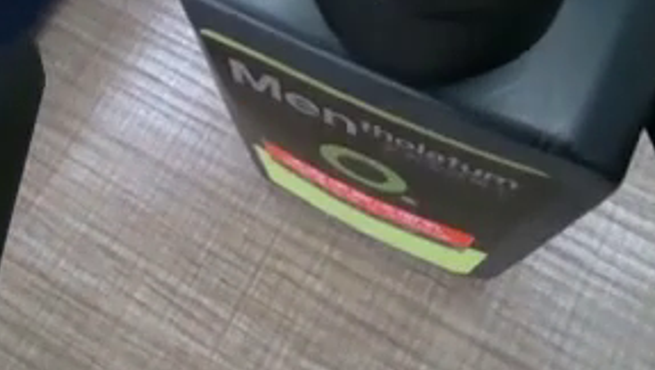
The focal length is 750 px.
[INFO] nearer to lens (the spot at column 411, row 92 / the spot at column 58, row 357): the spot at column 411, row 92
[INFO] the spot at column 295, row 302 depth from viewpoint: 17.3 centimeters
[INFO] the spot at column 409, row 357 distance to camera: 16.9 centimeters
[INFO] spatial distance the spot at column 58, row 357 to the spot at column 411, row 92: 12.3 centimeters
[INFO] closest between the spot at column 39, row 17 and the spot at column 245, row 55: the spot at column 245, row 55
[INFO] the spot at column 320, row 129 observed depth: 10.7 centimeters
